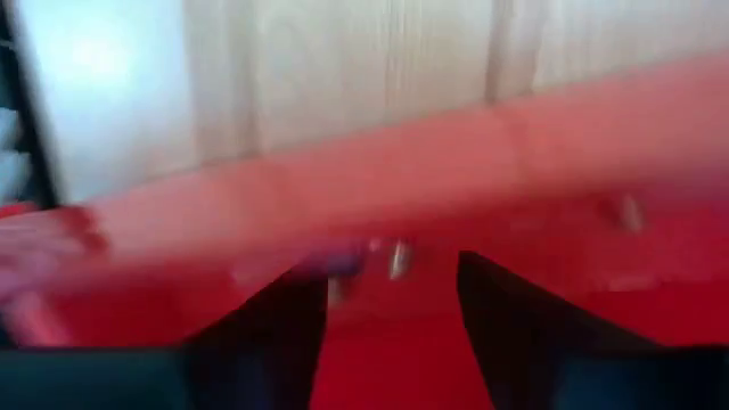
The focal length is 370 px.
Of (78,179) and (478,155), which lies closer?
(478,155)

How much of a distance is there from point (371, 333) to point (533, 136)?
0.324ft

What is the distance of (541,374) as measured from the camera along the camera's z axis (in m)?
0.067

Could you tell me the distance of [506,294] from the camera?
7.8 cm

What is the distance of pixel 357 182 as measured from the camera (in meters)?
0.139

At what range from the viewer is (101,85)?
14.4 centimetres

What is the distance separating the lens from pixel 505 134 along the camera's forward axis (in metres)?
0.128

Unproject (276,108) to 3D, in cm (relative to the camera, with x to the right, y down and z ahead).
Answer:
(-3.2, -3.6, 13.8)

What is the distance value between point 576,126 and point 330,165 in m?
0.086

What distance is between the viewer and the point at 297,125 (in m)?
0.139

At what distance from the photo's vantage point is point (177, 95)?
141mm

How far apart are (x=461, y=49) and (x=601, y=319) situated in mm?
91

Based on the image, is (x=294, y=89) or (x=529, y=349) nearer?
(x=529, y=349)

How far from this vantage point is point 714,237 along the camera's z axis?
12.9 cm

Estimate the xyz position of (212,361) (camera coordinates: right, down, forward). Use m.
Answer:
(-0.015, 0.015, 0.036)

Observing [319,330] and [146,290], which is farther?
[146,290]

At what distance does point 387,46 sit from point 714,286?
145 millimetres

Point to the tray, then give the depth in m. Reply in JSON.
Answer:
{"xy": [456, 171], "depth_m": 0.133}
